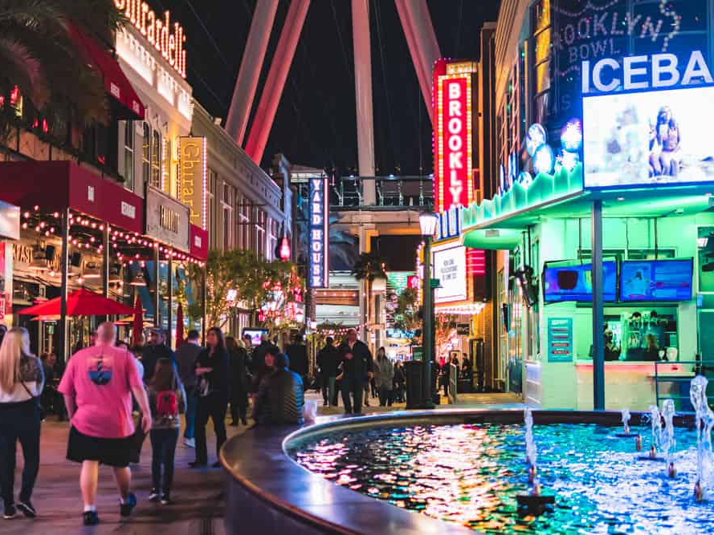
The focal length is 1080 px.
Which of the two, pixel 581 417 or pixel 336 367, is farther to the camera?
pixel 336 367

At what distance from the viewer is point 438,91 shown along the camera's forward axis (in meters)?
41.2

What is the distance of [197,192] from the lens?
41.6 m

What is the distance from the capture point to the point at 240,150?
56.4 metres

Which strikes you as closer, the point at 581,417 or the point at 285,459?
the point at 285,459

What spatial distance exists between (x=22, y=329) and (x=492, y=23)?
37.9m

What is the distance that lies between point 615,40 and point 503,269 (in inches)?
647

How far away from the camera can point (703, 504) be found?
10.3 metres

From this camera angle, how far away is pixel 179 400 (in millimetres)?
11936

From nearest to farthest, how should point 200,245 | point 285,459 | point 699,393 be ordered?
point 285,459 → point 699,393 → point 200,245

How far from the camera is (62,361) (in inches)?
926

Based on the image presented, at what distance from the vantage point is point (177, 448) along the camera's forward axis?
17.3 meters

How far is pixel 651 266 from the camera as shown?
25.5 m

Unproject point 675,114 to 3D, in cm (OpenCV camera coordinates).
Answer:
(668, -322, 2264)

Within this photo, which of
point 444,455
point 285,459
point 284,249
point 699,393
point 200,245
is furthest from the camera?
point 284,249

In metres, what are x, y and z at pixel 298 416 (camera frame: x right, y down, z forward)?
(-0.77, 1.96, 14.18)

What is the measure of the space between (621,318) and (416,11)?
35.2 m

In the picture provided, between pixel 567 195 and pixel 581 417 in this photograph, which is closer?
pixel 581 417

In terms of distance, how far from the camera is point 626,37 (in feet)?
85.2

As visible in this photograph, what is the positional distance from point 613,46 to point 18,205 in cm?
1428

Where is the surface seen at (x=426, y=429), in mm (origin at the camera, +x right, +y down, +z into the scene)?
(1197, 2810, 18695)

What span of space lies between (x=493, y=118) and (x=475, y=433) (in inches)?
1090

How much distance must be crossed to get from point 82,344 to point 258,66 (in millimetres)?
38102
